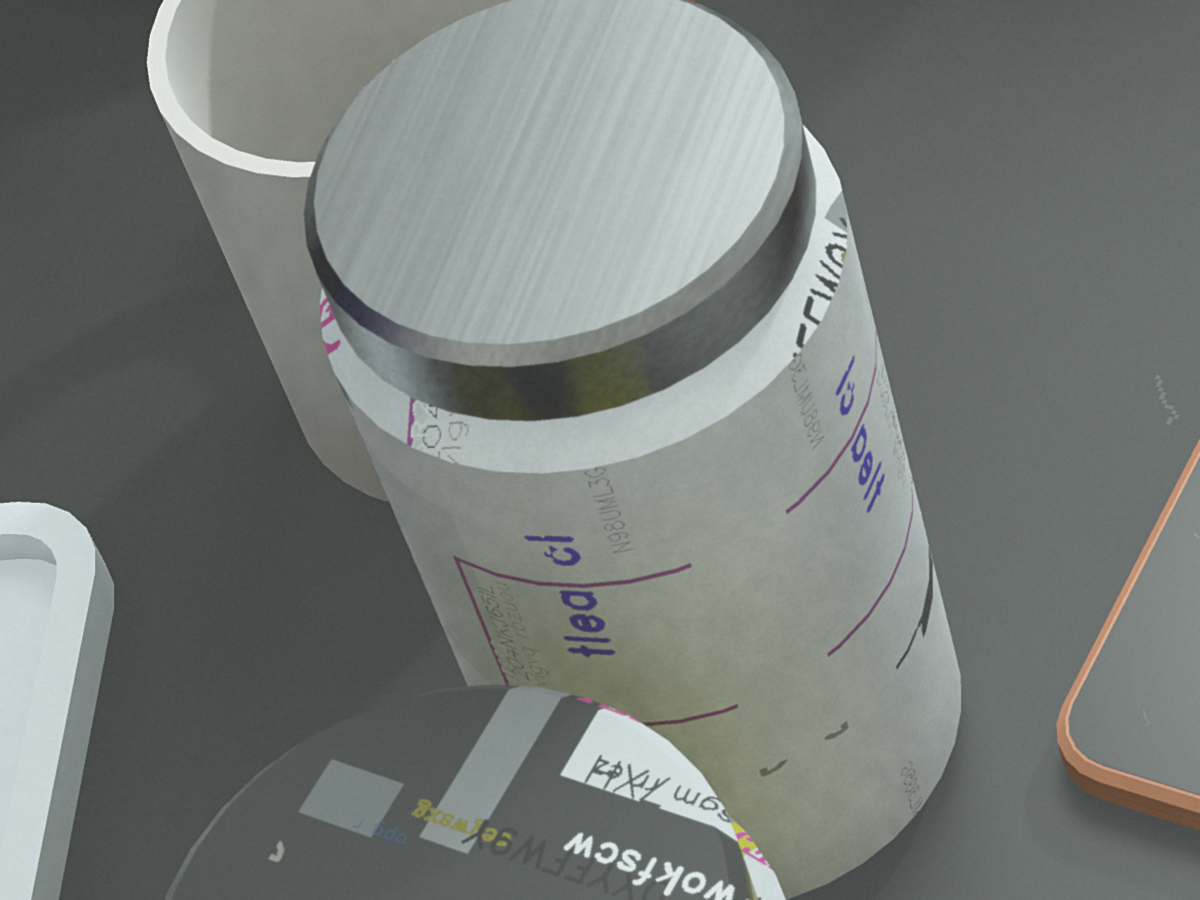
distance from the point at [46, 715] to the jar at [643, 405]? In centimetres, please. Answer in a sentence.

A straight line from the point at [46, 715] to the jar at [643, 405] would be 16.9 cm long.

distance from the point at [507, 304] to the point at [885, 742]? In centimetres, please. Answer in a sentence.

A straight line from the point at [507, 304] to the point at [885, 742] would be 11.0 cm long.

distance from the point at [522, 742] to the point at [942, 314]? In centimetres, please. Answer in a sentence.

A straight line from the point at [522, 742] to the point at [942, 314] would be 18.1 cm long.

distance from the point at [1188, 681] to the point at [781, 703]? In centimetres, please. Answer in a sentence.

A straight line from the point at [1188, 681] to the point at [781, 703] would be 7.6 cm long.

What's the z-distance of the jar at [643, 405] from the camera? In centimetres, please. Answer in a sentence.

The z-distance from the camera to the jar at [643, 405] is 46.2 cm.

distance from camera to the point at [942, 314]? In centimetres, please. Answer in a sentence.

Measured from the camera, the point at [942, 314] is 61.7 cm away.

